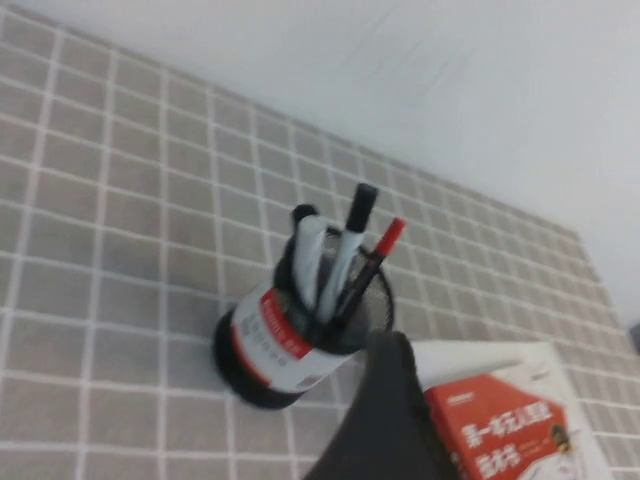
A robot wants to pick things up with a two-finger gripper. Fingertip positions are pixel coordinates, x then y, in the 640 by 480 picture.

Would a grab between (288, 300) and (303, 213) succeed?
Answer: Yes

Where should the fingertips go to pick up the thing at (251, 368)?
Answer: [[327, 206], [403, 313]]

